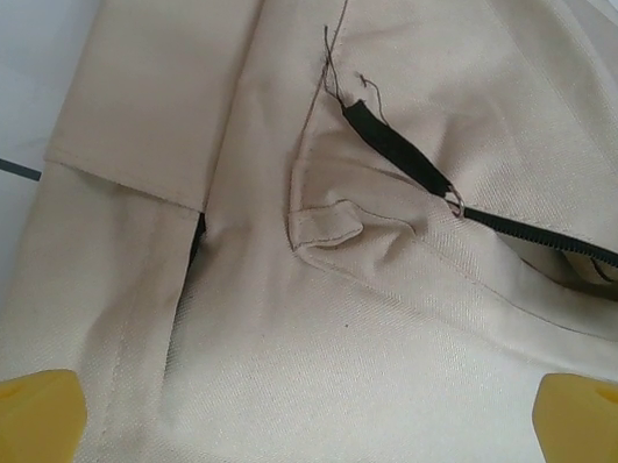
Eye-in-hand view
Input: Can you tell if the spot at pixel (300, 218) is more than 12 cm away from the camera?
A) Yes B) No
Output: A
